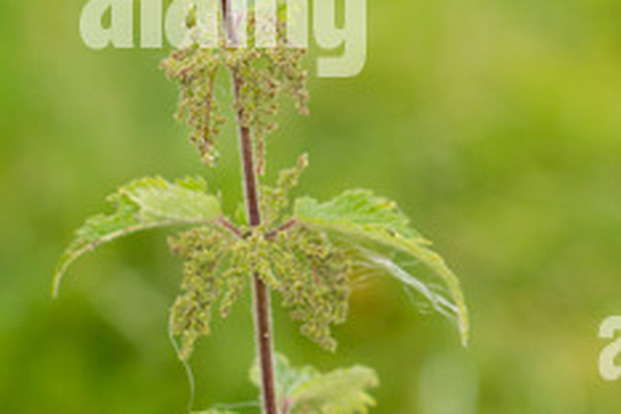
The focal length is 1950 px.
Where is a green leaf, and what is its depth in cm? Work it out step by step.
Location: (388, 245)
Edge pixels: (301, 197), (468, 314)
Size in the image = √((468 − 301)² + (314 − 197)²) = 204 px
True size ≈ 6.9 cm
Distance from the camera = focal length × true size / size in the image = 1950 × 6.9 / 204 = 66.0 cm
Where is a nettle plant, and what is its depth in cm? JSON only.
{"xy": [240, 94], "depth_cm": 63.3}
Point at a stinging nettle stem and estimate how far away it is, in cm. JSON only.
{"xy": [245, 157], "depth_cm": 65.6}
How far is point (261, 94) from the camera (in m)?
0.632
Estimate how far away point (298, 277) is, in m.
0.639
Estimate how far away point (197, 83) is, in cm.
63.3
